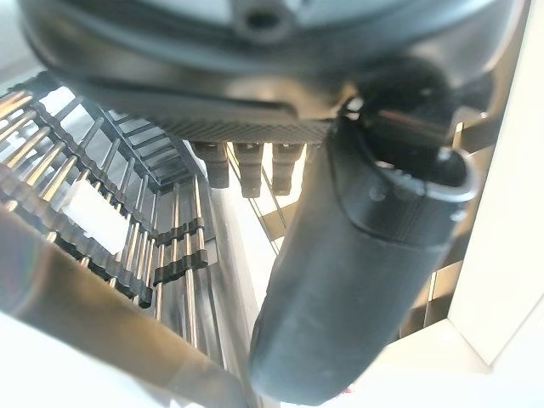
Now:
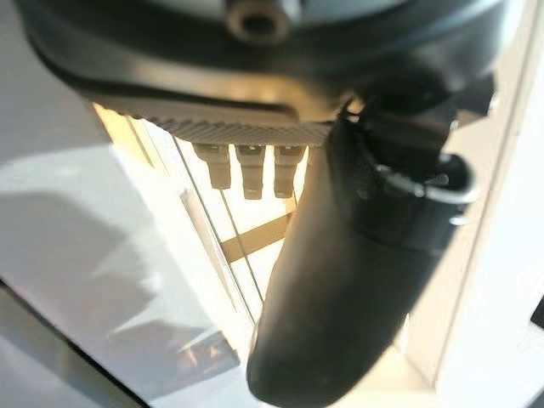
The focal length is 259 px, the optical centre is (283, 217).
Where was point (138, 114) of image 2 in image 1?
on the gripper
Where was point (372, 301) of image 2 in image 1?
on the gripper
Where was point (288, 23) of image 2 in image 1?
moved
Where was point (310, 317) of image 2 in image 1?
moved
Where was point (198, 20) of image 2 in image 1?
on the gripper
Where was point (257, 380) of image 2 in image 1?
on the gripper
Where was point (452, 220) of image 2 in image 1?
on the gripper
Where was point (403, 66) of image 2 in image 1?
on the gripper
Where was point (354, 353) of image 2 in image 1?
on the gripper
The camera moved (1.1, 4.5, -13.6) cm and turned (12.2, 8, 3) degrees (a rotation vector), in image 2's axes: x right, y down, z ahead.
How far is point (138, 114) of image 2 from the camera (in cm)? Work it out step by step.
Match in image 1: it moves with the camera, so can't triangulate
Depth by eye ≈ 6.1 cm
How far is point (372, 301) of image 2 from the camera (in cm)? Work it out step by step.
Match in image 1: it moves with the camera, so can't triangulate
Depth by eye ≈ 5.8 cm
